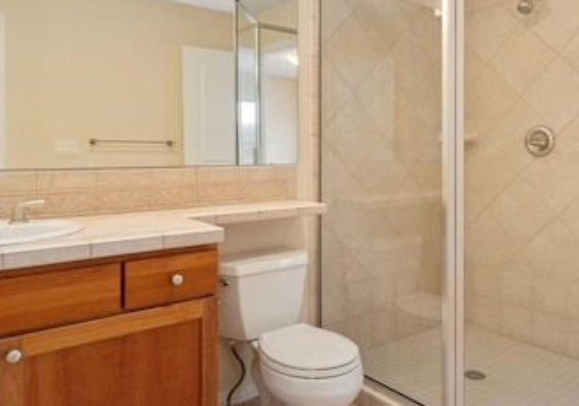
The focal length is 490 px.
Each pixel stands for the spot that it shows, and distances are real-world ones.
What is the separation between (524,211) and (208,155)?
66.2 inches

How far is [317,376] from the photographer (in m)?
1.73

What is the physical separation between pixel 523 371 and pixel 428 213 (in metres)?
0.95

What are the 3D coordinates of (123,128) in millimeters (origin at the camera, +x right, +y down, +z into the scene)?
(-641, -301, 1968)

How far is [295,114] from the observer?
2406mm

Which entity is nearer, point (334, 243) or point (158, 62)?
point (158, 62)

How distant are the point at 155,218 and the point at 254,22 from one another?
104cm

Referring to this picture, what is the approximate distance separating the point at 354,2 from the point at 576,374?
2.09 metres

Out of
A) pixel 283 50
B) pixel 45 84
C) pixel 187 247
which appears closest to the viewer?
pixel 187 247

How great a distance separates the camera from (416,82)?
2172mm

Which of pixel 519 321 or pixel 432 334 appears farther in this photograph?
pixel 519 321

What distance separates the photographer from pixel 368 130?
7.93 feet

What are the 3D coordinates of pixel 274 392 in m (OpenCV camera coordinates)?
(-0.04, 0.67, 1.83)

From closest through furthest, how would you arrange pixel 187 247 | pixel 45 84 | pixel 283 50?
1. pixel 187 247
2. pixel 45 84
3. pixel 283 50

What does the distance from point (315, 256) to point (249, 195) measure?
1.61 feet

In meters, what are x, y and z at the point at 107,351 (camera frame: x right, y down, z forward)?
(-0.49, 0.40, 1.41)

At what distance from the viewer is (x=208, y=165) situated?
2.18 meters

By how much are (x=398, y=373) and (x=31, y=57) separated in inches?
77.7

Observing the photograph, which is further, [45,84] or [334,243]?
[334,243]

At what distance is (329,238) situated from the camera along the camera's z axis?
2.52 meters

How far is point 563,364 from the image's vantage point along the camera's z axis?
7.88ft

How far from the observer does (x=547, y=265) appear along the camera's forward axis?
8.23ft

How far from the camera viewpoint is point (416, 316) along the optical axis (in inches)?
90.2
